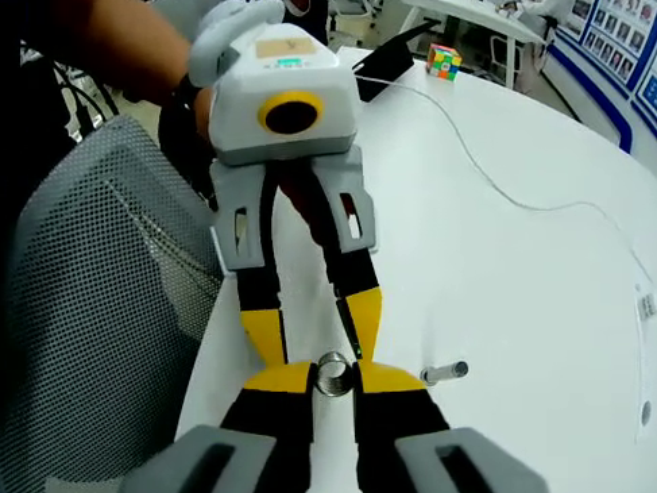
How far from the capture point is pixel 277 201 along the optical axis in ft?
0.968

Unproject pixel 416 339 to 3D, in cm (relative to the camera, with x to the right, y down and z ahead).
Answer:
(7.4, 8.1, 22.8)

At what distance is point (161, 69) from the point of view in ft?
0.584

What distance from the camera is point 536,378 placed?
0.203m

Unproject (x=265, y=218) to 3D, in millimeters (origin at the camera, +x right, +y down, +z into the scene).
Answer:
(-35, -15, 155)

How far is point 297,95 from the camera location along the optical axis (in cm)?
10.1

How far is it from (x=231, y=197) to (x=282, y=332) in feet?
0.255

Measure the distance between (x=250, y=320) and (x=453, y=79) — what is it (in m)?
0.580

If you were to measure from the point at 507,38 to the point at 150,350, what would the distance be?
222.8 cm

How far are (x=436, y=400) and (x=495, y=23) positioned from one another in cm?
205.0

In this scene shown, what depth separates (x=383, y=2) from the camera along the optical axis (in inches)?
74.97

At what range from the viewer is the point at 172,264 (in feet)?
0.711

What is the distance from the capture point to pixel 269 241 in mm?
157

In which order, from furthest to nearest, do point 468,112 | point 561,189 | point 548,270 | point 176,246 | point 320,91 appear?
point 468,112
point 561,189
point 548,270
point 176,246
point 320,91

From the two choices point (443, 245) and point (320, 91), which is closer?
point (320, 91)

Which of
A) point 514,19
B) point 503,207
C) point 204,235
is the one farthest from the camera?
point 514,19

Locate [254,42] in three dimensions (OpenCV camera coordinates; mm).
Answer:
(-33, -88, 98)

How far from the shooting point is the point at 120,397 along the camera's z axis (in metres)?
0.162

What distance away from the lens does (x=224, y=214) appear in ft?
0.471

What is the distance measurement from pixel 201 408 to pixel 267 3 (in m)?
0.277

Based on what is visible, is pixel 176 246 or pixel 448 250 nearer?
pixel 176 246

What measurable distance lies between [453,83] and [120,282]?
0.622m

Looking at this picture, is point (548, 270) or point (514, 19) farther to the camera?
point (514, 19)
